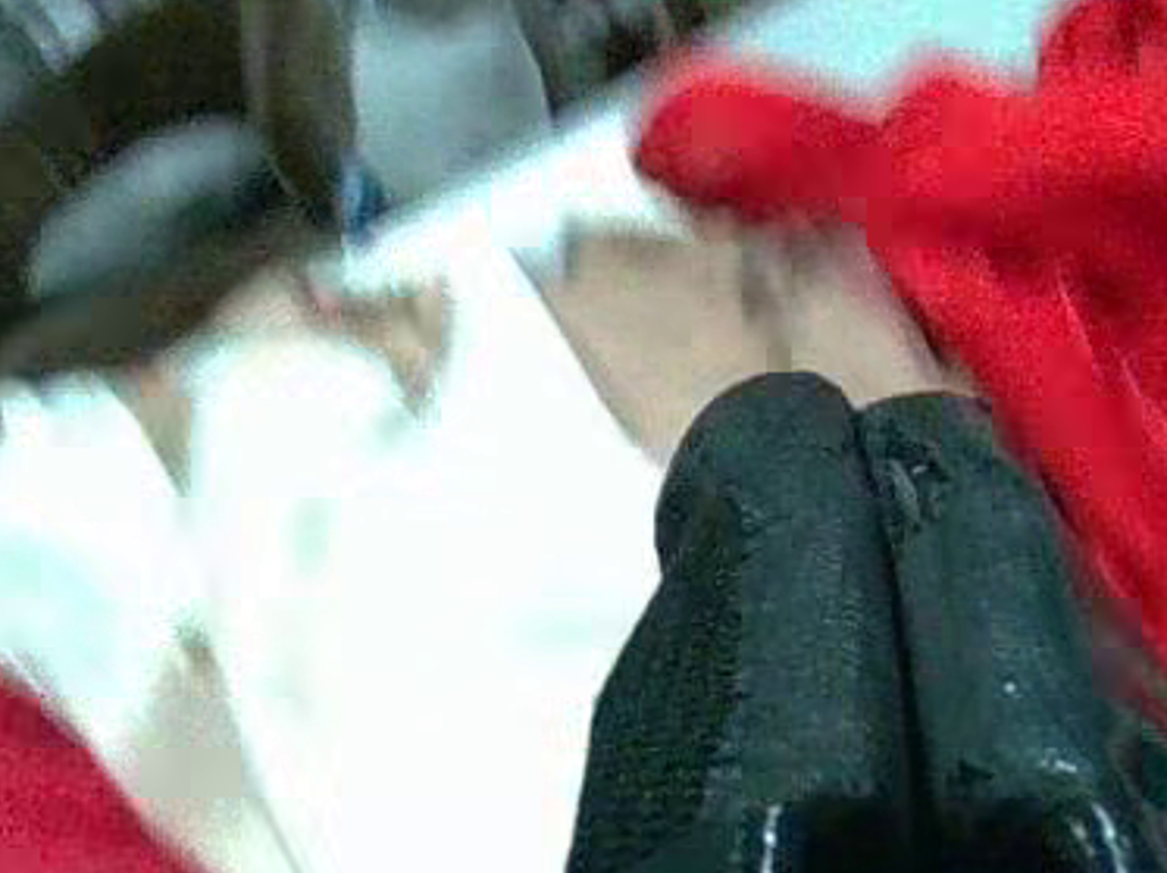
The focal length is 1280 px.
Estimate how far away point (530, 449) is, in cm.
28.2
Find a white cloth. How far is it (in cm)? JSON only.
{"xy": [389, 589], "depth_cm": 24.6}
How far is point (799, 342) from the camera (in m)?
0.292
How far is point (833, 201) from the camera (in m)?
0.316
